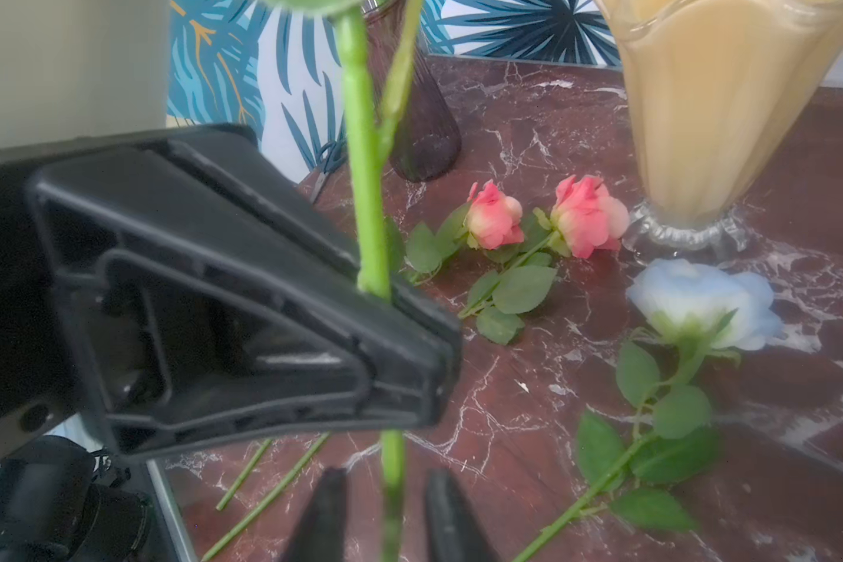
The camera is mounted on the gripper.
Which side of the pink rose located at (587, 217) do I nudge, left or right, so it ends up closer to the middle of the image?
right
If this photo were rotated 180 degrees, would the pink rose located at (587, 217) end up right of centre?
no
